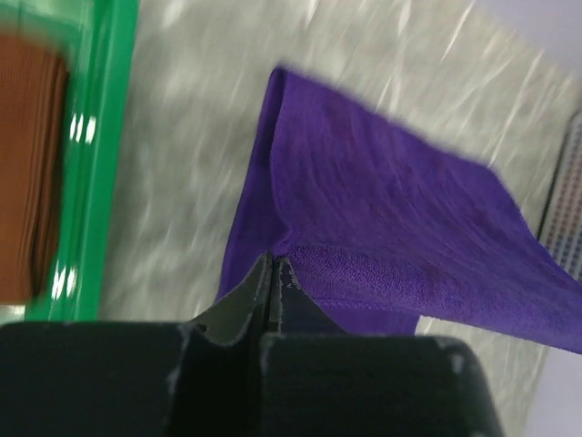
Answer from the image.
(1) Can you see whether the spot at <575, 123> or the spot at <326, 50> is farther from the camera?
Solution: The spot at <575, 123> is further away.
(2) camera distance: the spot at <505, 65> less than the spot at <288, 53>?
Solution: Nope
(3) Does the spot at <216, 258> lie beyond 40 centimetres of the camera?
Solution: Nope
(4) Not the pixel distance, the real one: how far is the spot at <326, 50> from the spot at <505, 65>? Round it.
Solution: About 26 centimetres, straight-line.
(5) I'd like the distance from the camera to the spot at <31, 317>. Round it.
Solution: 22 centimetres, roughly.
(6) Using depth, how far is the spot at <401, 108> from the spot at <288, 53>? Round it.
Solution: Around 13 centimetres, point to point.
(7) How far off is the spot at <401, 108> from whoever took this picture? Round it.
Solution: The depth is 34 centimetres.
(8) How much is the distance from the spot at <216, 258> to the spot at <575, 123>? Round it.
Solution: ~55 centimetres
